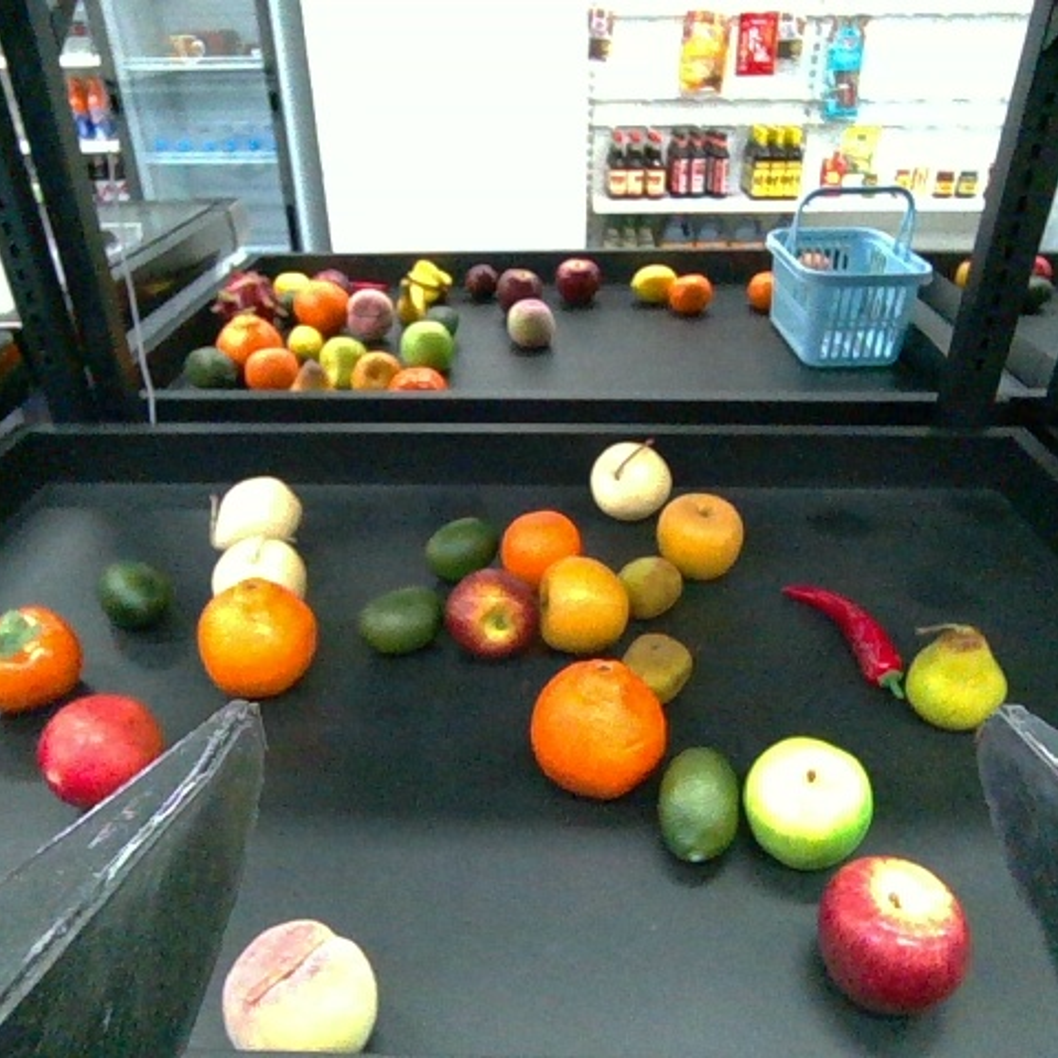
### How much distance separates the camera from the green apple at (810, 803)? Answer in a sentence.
I'd say 57.8 centimetres.

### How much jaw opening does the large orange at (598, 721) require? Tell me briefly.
Something like 9.7 centimetres.

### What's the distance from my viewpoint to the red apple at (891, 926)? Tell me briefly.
About 48.6 centimetres from the camera.

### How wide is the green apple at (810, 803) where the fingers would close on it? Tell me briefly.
Probably around 8.3 centimetres.

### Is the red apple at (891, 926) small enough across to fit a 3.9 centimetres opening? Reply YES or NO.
NO

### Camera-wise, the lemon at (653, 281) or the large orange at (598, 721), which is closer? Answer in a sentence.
The large orange is closer to the camera.

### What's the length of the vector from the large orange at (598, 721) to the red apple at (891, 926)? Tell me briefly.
approx 22.1 centimetres

